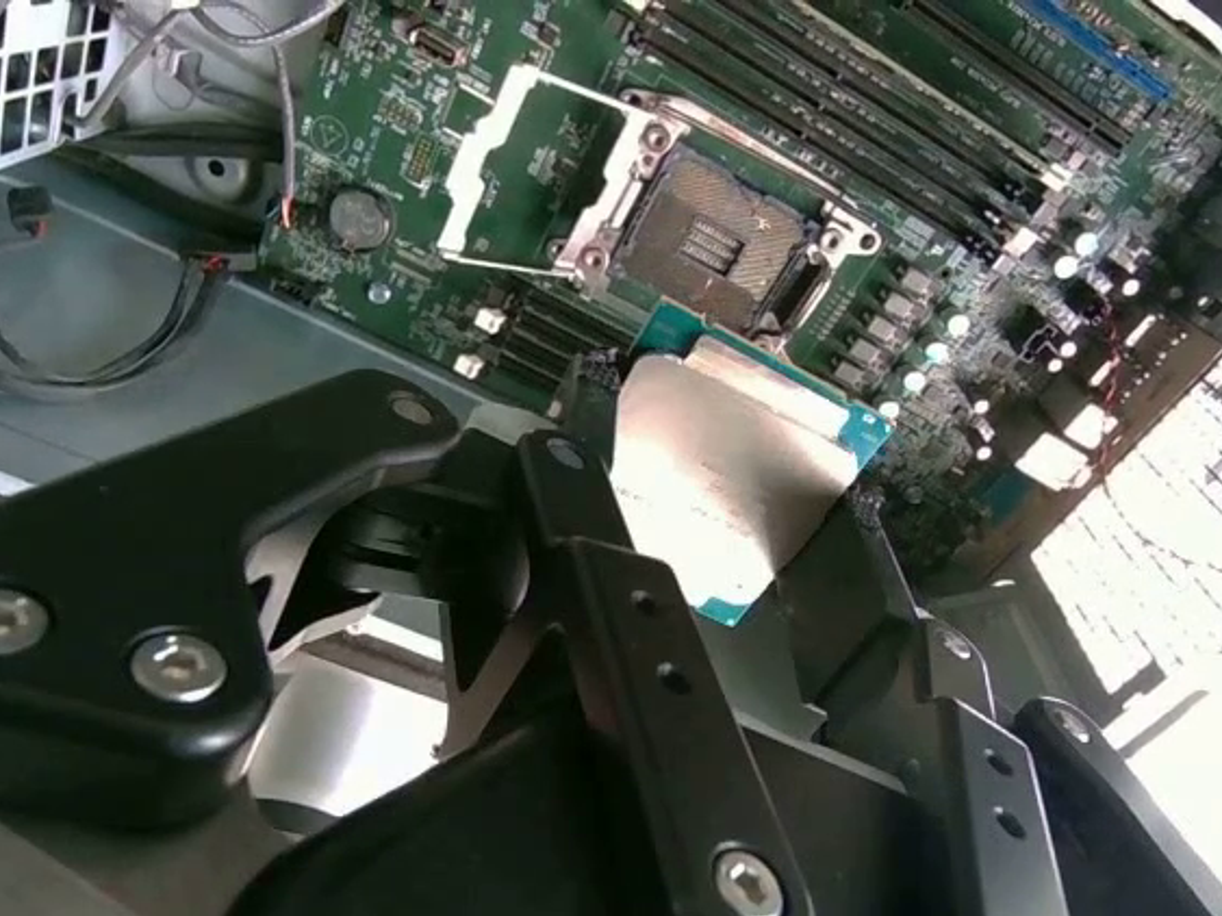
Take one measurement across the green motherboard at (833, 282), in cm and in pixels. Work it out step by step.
Actual span ~ 31.0 cm
Endpoints: (272, 282), (1140, 282)
Apparent span = 1140 - 272 = 868 px
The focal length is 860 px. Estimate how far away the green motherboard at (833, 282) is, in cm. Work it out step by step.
Depth = focal length * actual span / apparent span = 860 * 31.0 / 868 = 30.7 cm
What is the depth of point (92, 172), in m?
0.31
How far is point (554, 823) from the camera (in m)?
0.07
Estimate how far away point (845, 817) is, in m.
0.09
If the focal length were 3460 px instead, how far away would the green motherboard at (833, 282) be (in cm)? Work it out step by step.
Depth = focal length * actual span / apparent span = 3460 * 31.0 / 868 = 123.6 cm
